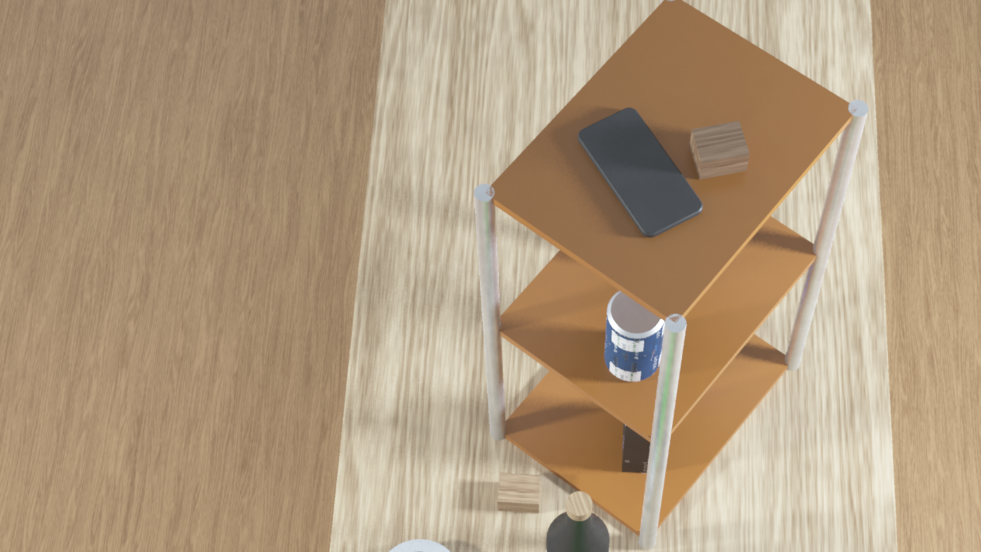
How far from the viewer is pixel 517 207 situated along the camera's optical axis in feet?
6.43

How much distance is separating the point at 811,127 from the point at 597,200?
0.25 metres

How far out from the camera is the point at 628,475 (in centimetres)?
247.5

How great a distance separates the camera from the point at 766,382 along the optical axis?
2.53m

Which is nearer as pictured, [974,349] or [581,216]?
[581,216]

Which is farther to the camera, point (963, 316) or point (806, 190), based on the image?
point (963, 316)

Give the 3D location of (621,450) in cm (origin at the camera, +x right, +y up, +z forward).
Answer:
(17.4, -23.1, 249.3)

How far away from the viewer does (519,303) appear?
225.4 cm

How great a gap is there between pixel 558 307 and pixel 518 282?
38.4 cm

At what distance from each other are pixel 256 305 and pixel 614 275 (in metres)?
1.69

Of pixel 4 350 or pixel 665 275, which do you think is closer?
pixel 665 275

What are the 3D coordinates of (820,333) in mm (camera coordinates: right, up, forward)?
(453, -79, 2580)

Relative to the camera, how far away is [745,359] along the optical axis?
255.1 cm

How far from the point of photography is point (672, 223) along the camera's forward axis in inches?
76.29

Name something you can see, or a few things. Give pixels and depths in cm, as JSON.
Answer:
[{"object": "block", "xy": [519, 492], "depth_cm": 244.3}, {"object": "can", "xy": [632, 339], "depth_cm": 210.0}]

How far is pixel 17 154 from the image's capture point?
12.093 ft

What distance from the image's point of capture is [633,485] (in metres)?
2.47

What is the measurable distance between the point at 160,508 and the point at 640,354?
1.45m
